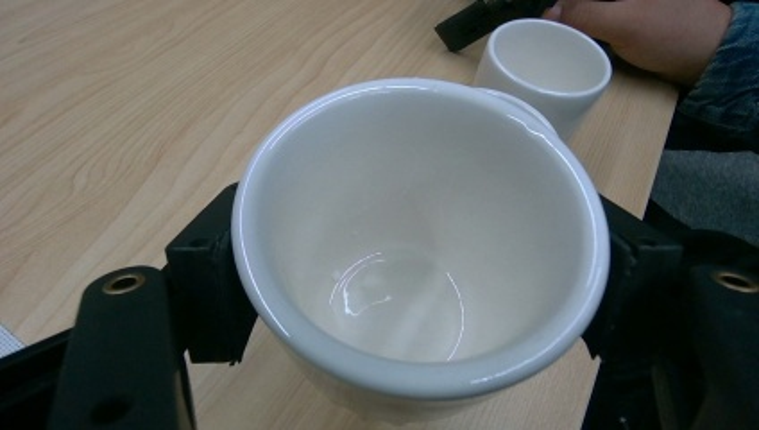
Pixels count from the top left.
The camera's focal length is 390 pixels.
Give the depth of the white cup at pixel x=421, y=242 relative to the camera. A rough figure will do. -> 12 centimeters.
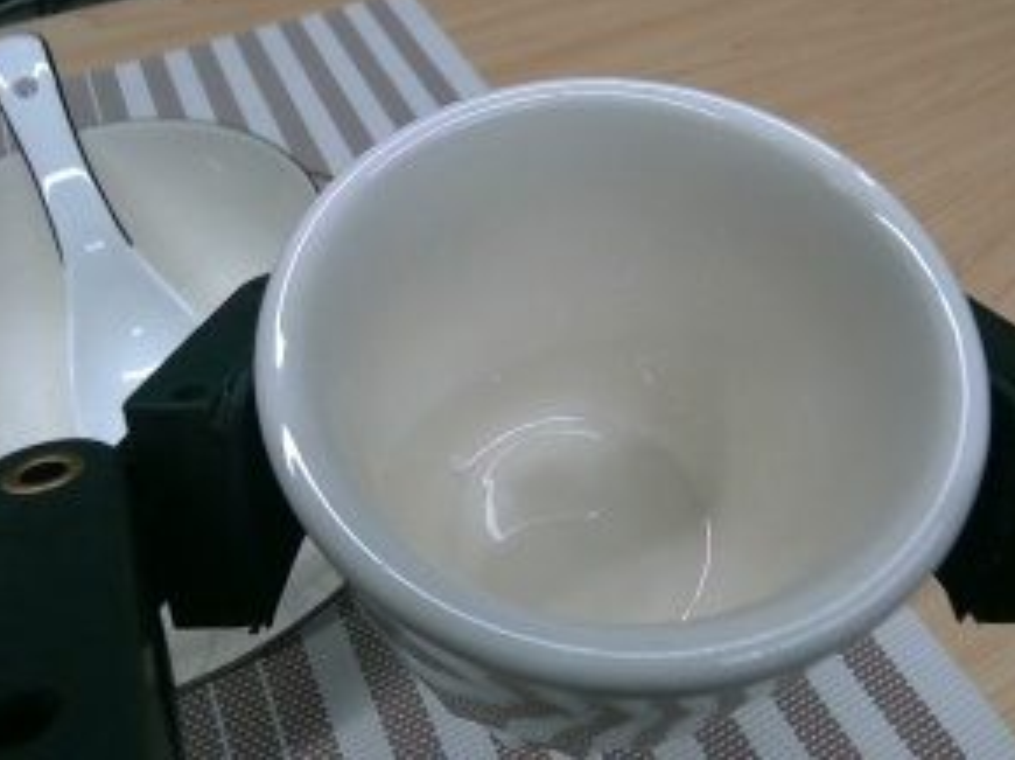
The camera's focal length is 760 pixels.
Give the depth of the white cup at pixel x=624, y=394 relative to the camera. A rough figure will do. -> 12 centimeters.
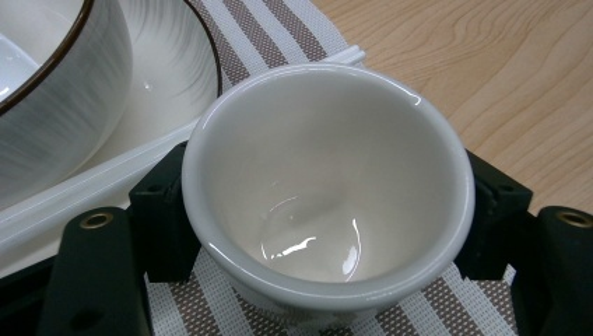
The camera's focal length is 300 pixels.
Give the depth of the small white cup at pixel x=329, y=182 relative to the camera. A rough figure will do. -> 12 centimeters.
